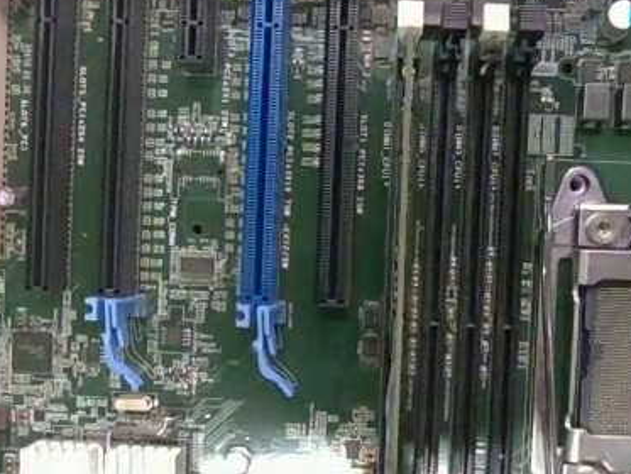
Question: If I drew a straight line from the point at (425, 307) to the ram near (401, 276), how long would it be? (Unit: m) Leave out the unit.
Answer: 0.011

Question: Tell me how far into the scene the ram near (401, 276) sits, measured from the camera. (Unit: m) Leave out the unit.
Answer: 0.185

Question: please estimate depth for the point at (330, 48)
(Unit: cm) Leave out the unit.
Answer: 18.7

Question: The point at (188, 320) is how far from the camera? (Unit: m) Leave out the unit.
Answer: 0.192

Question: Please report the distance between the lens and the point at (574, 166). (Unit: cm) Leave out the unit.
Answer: 18.3

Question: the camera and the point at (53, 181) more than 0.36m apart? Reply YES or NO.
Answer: NO.

